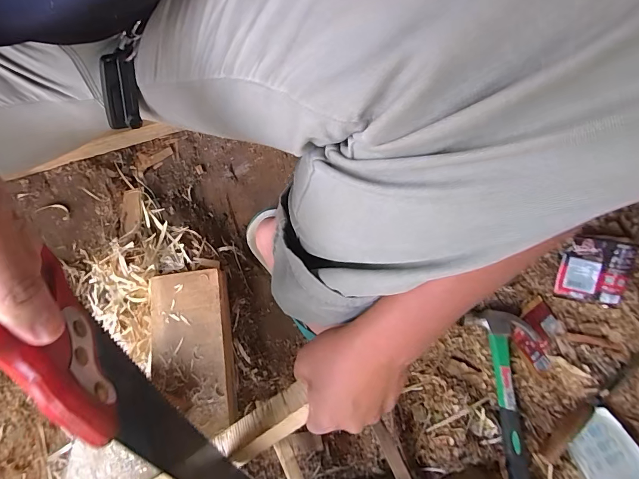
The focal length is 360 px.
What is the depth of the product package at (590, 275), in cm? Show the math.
Opposite edges: (560, 261), (629, 277)
Real size ≈ 10.1 cm
Size in pixels = √((629 − 560)² + (277 − 261)²) = 71 px
Depth = focal length × real size / size in pixels = 360 × 10.1 / 71 = 51.2 cm
